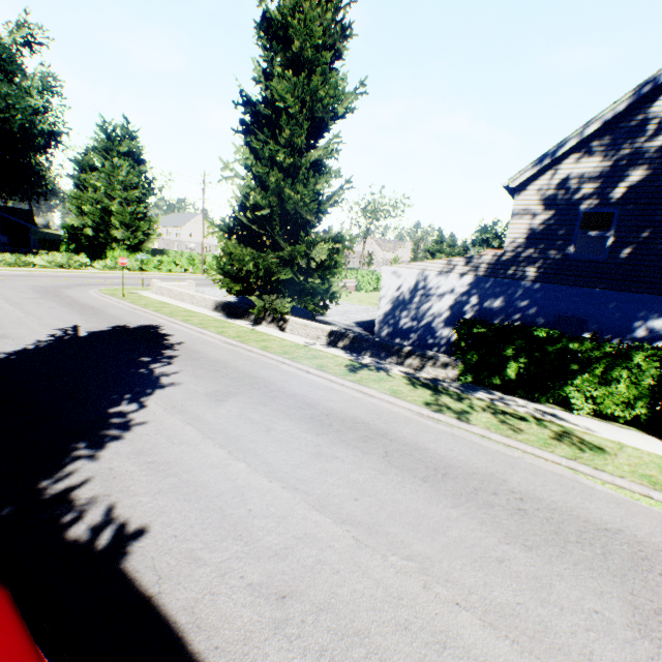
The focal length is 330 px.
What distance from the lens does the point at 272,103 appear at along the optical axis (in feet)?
46.0

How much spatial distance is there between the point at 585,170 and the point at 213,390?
44.4ft

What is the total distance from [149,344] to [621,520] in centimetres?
1280

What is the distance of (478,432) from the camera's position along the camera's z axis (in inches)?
297

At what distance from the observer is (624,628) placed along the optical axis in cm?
355

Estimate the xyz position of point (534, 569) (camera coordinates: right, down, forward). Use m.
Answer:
(2.56, 3.00, 4.16)

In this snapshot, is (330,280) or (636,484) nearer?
(636,484)

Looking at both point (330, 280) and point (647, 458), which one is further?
point (330, 280)

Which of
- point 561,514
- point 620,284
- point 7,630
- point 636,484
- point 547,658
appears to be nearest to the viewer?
point 7,630

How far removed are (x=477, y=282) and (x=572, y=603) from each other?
442 inches

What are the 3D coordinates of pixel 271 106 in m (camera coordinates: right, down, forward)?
(-2.56, -9.67, 14.23)

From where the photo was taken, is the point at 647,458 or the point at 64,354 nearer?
the point at 647,458

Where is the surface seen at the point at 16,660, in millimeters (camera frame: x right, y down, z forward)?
(-1438, 1504, 1511)

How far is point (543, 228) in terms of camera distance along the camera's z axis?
1179cm

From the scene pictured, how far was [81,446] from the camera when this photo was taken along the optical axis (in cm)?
562

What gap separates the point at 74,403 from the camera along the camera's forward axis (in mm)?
6996

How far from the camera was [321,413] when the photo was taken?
306 inches

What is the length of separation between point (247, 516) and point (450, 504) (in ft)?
10.1

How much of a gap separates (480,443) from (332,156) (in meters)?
13.4

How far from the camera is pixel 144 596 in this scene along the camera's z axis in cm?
337

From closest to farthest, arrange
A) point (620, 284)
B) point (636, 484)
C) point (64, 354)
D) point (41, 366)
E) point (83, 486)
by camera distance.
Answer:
point (83, 486) < point (636, 484) < point (41, 366) < point (64, 354) < point (620, 284)

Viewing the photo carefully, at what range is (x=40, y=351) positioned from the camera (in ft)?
32.2

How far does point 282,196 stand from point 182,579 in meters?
13.2
